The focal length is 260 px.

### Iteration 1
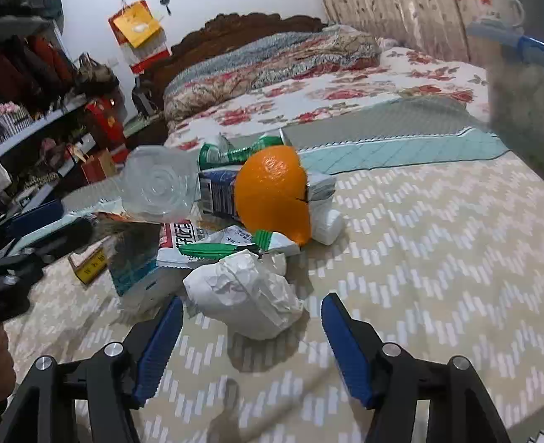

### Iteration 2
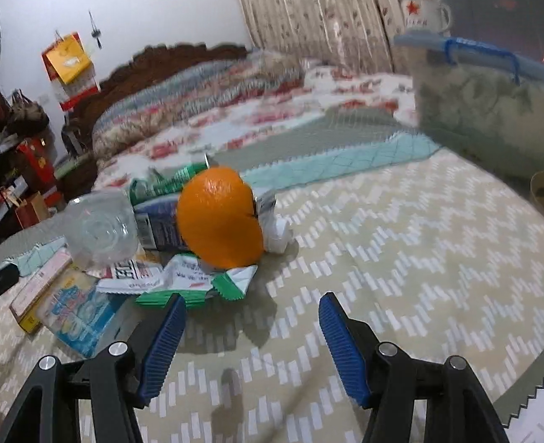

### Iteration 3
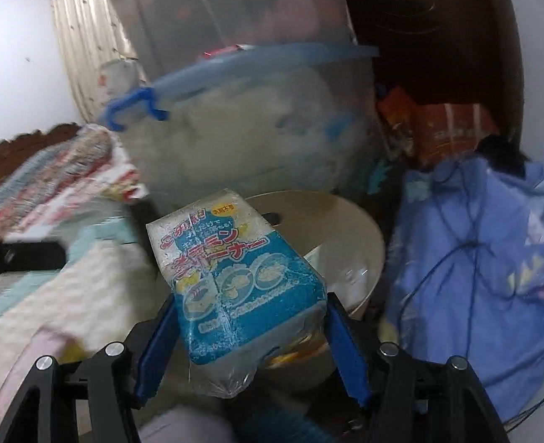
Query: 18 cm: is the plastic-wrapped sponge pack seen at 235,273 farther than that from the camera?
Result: no
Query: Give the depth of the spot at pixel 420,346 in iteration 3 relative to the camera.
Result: 27.7 cm
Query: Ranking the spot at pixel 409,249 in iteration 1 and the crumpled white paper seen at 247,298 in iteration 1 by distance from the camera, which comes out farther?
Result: the spot at pixel 409,249 in iteration 1
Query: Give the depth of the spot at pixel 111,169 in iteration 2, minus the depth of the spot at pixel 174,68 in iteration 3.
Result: 54.7 cm
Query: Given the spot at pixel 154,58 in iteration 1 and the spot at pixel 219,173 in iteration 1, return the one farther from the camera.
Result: the spot at pixel 154,58 in iteration 1
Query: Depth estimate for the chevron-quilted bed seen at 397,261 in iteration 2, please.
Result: 17.6 cm
